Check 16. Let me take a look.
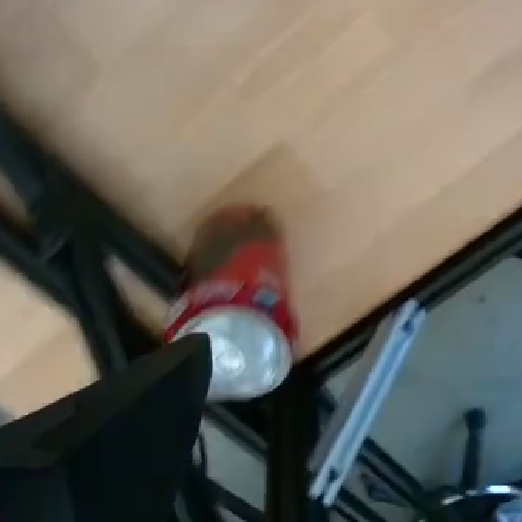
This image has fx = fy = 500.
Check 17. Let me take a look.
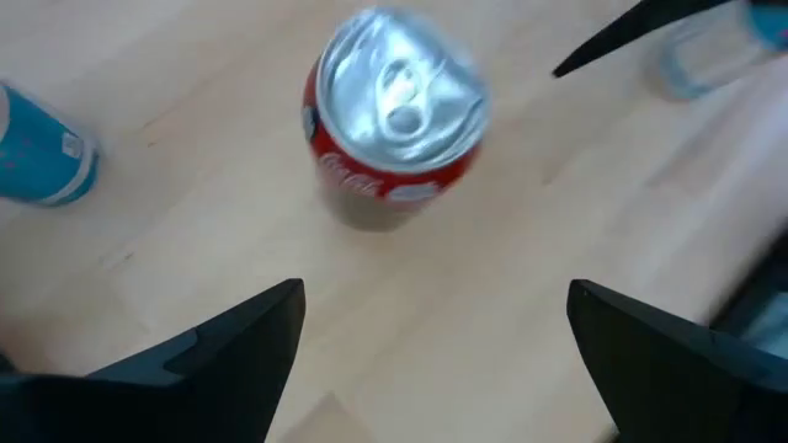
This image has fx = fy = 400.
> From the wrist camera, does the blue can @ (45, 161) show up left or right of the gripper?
left
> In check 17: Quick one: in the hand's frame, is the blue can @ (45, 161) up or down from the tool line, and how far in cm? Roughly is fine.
up: 2
